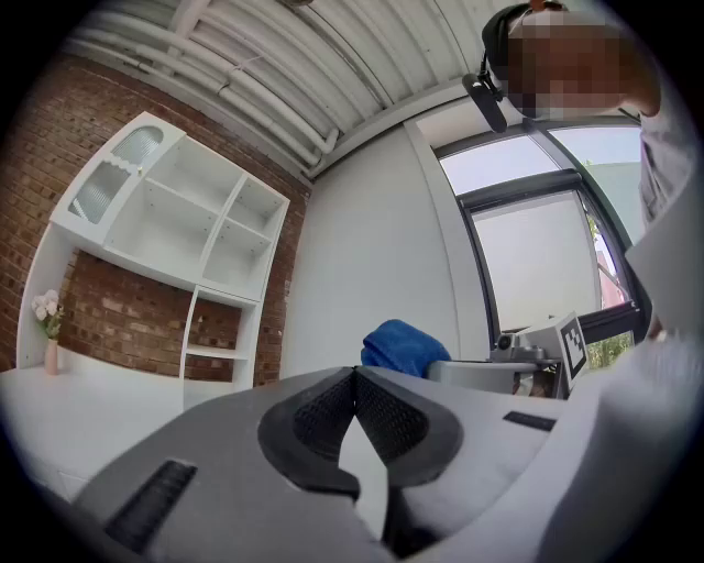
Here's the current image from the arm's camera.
d_depth(the point at x=375, y=143, the point at x=310, y=311):
253 mm
depth of the point at x=288, y=261:
1263 mm
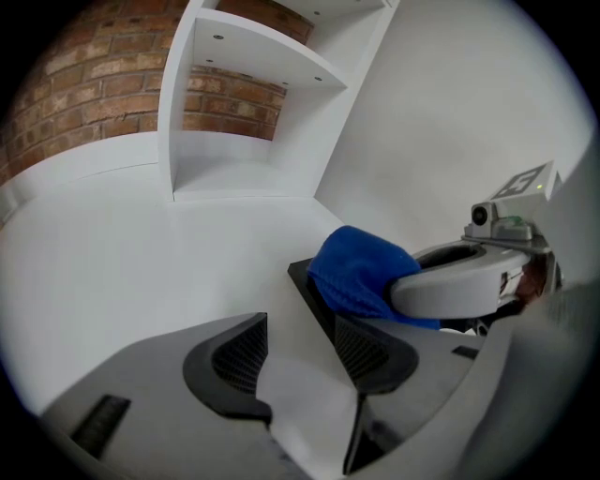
depth of the point at x=289, y=187:
301 mm
